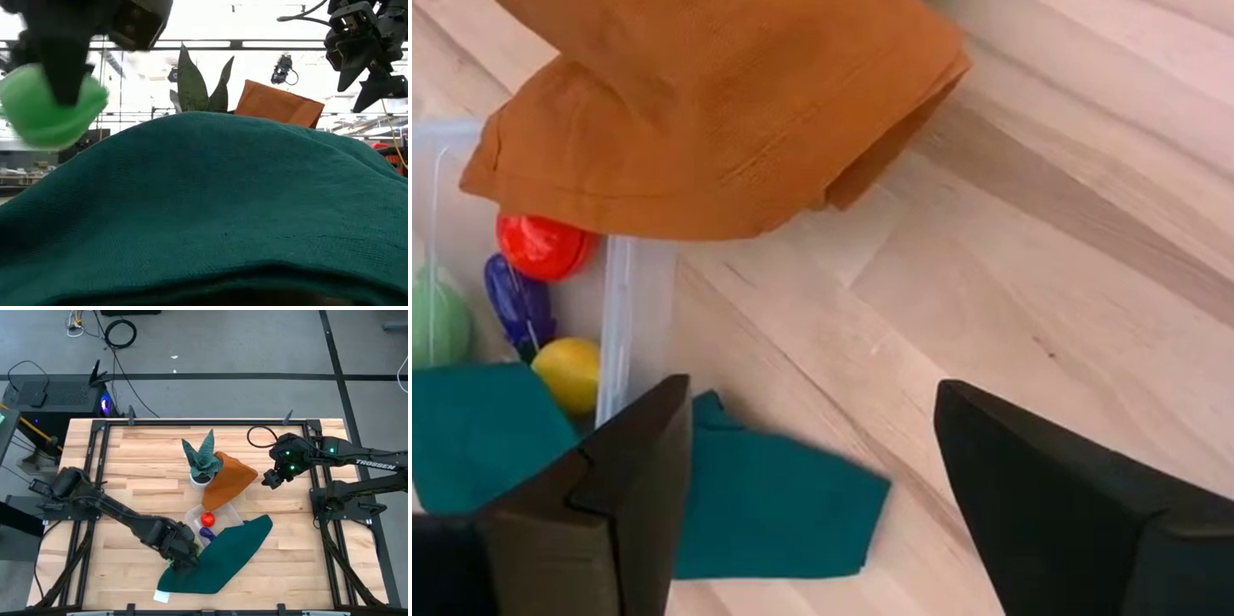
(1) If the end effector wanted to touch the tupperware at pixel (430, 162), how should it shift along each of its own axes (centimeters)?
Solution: 20.0 left, 2.1 up, 23.4 forward
